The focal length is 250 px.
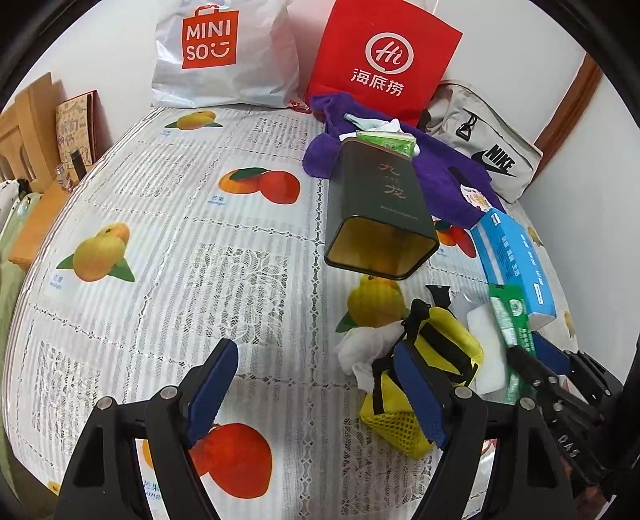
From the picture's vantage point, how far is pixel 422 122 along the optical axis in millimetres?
424

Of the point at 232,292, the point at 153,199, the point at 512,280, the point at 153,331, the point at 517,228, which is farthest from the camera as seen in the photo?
the point at 517,228

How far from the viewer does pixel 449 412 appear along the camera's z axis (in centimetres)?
6.3

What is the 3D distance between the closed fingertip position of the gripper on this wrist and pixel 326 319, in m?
0.049

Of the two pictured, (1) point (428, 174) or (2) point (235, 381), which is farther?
(1) point (428, 174)

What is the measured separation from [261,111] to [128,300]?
0.340m

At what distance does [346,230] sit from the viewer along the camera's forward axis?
16.9cm

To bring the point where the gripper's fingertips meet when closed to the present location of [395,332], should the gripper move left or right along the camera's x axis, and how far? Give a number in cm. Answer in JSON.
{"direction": "right", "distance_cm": 5.7}

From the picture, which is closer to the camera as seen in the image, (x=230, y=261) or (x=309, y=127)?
(x=230, y=261)

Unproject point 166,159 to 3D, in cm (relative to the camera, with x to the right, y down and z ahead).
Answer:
(-17.3, -13.8, 22.2)

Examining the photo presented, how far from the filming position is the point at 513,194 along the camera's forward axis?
43.5 cm

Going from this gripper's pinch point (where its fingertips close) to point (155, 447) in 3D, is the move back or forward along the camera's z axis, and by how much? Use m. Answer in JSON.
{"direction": "back", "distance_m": 0.086}

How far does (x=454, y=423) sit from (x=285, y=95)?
1.460ft

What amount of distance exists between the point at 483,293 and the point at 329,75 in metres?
0.418

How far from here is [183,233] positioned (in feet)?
0.601

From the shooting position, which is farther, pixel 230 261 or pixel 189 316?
pixel 230 261

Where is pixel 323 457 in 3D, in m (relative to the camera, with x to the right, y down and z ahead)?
(0.005, 0.116, 0.128)

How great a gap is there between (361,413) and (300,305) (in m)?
0.089

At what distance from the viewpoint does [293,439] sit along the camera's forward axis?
13.1 centimetres

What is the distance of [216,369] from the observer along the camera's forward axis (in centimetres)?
8.7

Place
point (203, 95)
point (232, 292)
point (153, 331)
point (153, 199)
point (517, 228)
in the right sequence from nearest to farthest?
point (153, 331)
point (232, 292)
point (153, 199)
point (517, 228)
point (203, 95)

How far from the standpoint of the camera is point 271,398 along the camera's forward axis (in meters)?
0.141

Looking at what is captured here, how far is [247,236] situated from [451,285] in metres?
0.212

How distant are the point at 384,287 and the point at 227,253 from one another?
0.135m

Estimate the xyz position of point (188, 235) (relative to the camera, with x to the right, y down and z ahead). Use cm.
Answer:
(-10.6, -3.5, 18.4)

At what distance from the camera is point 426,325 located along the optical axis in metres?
0.169

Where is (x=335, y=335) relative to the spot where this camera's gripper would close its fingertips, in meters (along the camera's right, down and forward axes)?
(0.014, 0.007, 0.043)
